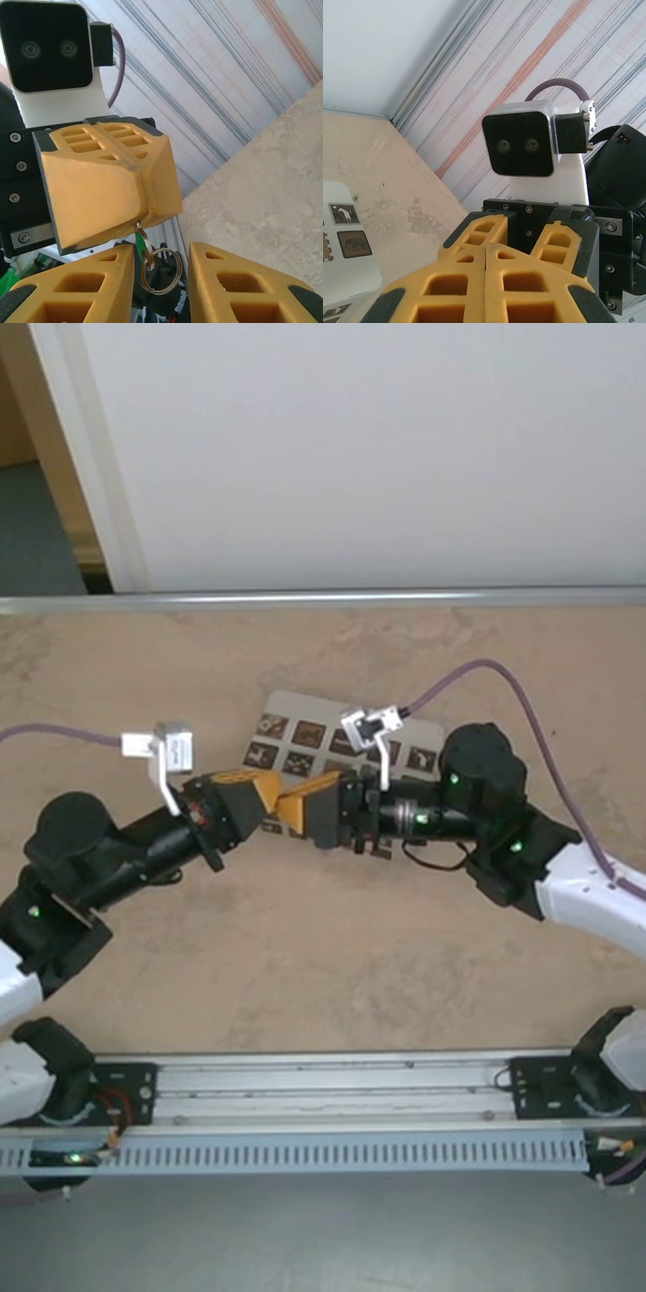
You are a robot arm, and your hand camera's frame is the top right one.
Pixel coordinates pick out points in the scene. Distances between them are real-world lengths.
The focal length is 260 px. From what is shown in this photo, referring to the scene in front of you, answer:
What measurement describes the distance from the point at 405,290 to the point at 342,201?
361mm

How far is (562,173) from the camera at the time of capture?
0.521ft

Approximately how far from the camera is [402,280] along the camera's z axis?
0.07 metres

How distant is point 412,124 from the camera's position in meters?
0.91

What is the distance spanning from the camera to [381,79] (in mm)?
833

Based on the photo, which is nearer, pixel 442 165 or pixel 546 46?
pixel 546 46

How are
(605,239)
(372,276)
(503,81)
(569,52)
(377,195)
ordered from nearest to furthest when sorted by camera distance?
(605,239)
(372,276)
(377,195)
(569,52)
(503,81)

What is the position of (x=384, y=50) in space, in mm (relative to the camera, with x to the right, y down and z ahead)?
(-294, -325, 756)

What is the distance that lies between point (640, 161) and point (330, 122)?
2.204ft

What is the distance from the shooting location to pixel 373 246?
45.5 cm

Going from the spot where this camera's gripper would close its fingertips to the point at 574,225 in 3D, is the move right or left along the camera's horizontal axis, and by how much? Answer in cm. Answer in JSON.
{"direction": "right", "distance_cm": 4.6}

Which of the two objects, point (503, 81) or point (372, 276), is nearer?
point (372, 276)

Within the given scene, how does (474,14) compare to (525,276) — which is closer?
(525,276)

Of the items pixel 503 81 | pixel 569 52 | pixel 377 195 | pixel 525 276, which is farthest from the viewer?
pixel 503 81

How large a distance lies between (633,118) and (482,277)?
72.1 centimetres

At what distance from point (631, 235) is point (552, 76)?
65.8cm

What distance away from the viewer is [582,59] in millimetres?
702

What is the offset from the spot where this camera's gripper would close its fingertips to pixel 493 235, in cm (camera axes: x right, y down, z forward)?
(0.5, 0.5, 4.3)

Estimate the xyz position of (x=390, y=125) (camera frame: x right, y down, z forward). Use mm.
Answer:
(-306, -119, 849)

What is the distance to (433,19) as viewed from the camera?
0.80 meters

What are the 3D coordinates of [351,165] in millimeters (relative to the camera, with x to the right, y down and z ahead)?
(-296, 8, 575)

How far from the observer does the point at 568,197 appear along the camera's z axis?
0.16 m

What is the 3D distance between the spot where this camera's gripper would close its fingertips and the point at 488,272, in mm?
24

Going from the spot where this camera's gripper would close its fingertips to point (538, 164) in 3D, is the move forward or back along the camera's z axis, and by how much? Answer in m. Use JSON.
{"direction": "forward", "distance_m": 0.062}

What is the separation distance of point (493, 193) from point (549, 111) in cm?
67.9

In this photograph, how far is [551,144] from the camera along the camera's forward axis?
0.15 meters

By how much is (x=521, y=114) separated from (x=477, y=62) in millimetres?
725
